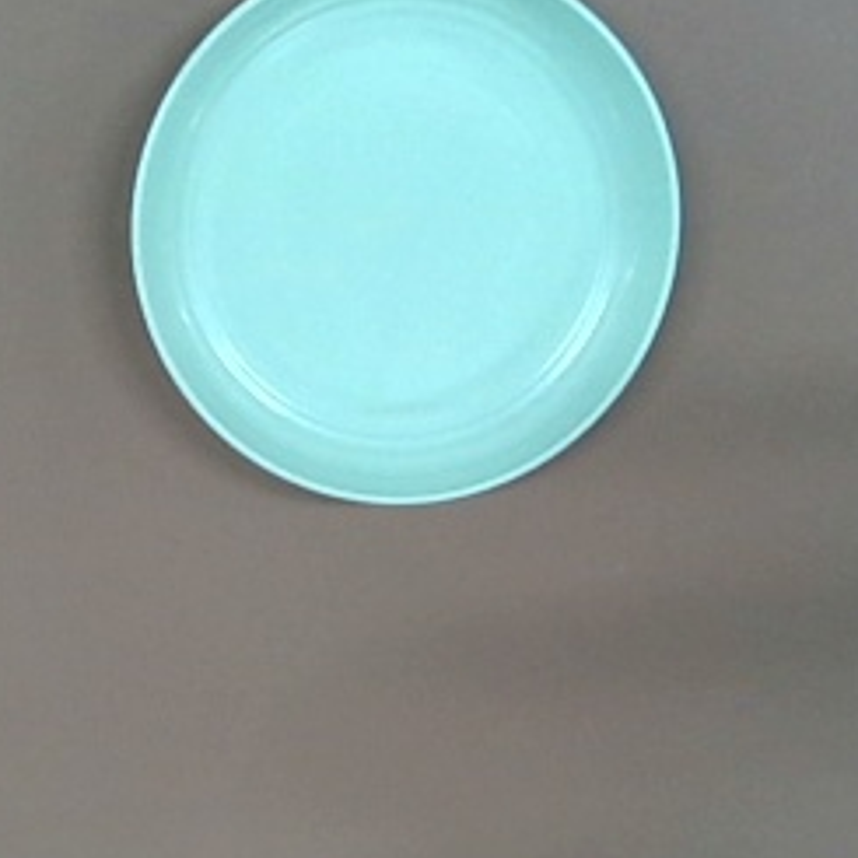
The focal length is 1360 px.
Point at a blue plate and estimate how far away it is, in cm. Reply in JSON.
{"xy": [407, 169], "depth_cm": 49.8}
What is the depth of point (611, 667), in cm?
57.0
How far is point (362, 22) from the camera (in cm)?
47.8
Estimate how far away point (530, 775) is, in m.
0.586
